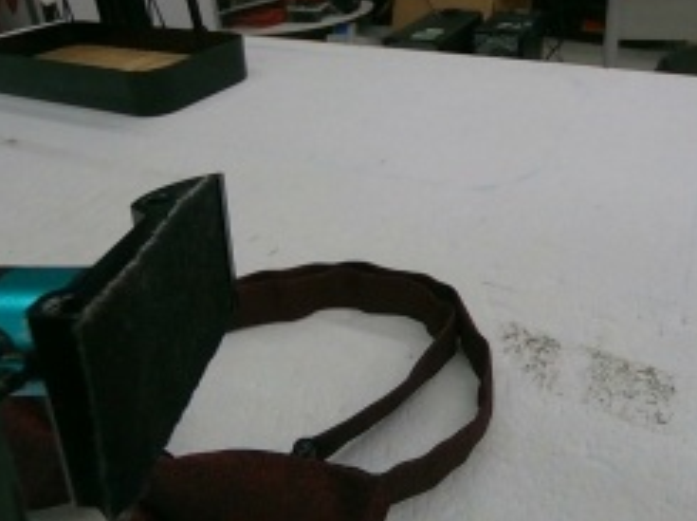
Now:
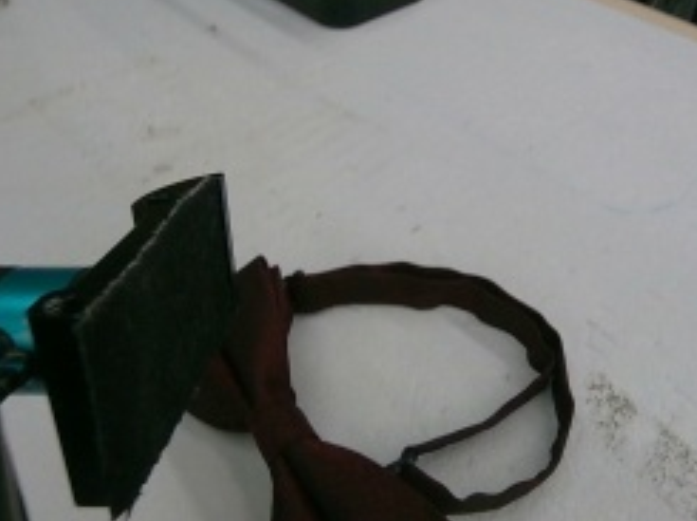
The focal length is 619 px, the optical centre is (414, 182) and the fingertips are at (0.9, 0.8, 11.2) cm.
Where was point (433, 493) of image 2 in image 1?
[345, 478]
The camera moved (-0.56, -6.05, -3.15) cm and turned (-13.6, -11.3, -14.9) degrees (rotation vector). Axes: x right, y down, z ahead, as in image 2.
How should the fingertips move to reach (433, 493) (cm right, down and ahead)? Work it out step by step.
In image 1: (345, 478)
Lens distortion: small
Without the rotation = (345, 478) rotated by (13.6, 11.3, 14.9) degrees = (418, 302)
Shift in y = 302 - 493 = -191 px
Pixels from centre = 302 - 182 = 120 px
Depth = (focal length * move down - pixels from centre * move ahead) / shift = (619 * (-6.05) - 120 * (-3.15)) / (-191) = (-3744.95 - (-378)) / (-191) = -3366.95 / (-191) = 17.6 cm
Right of the camera = (x - centre x) * depth / focal length = (433 - 414) * 17.6 / 619 = 0.5 cm
Down from the camera = (y - centre y) * depth / focal length = (493 - 182) * 17.6 / 619 = 8.8 cm
From the fingertips = (right, down, depth) - fingertips = (0.5, 8.8, 17.6) - (0.9, 0.8, 11.2) = (-0.4, 8.0, 6.4) cm
Between the fingers? no
